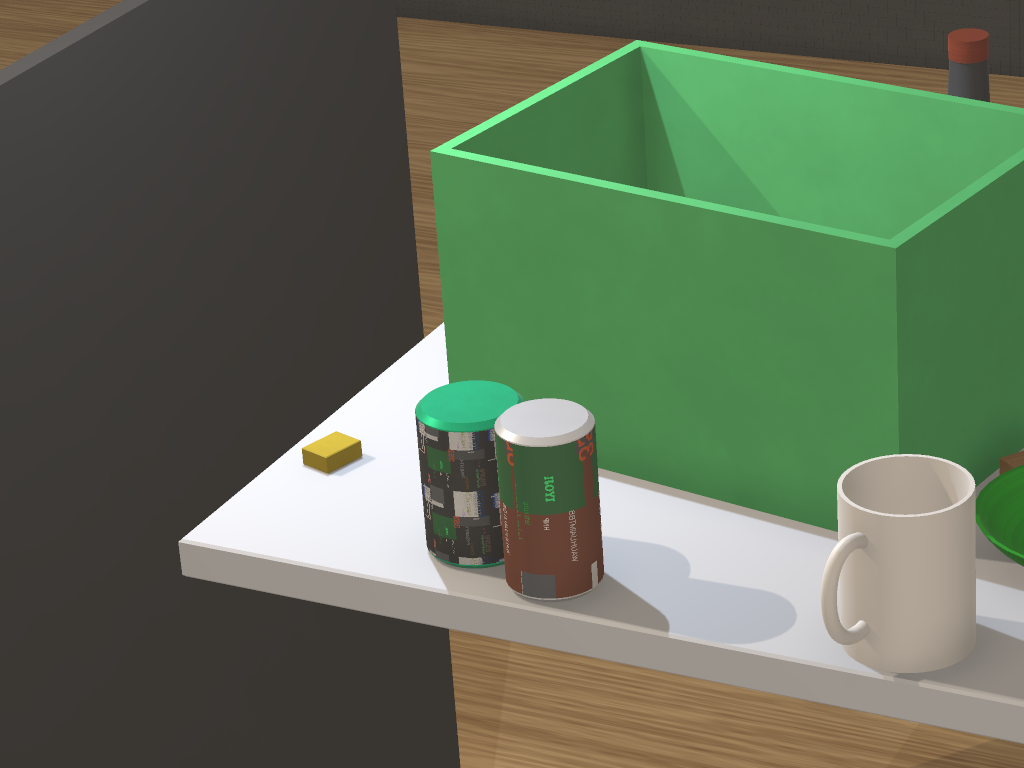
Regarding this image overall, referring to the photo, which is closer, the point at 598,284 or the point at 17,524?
the point at 598,284

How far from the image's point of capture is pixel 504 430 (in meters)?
2.111

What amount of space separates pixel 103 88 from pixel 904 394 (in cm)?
75.4

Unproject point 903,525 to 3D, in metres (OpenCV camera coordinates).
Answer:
(0.241, 0.087, 1.992)

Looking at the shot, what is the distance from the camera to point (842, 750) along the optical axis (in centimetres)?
364.2

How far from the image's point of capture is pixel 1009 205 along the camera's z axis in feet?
7.250

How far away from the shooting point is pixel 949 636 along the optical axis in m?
2.032

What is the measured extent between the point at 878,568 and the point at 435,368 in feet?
1.887

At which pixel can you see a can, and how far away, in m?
(549, 499), 2.112 m

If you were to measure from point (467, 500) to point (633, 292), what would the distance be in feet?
0.634

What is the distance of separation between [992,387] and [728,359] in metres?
0.190

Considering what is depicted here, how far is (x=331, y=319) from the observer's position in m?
2.936

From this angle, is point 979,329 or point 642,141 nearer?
point 979,329

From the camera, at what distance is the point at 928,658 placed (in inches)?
80.03

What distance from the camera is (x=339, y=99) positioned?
289.2 centimetres

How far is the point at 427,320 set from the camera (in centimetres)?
478.9

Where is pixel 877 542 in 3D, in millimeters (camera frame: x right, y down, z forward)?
(226, 98, 2004)

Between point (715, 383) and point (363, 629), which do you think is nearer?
point (715, 383)
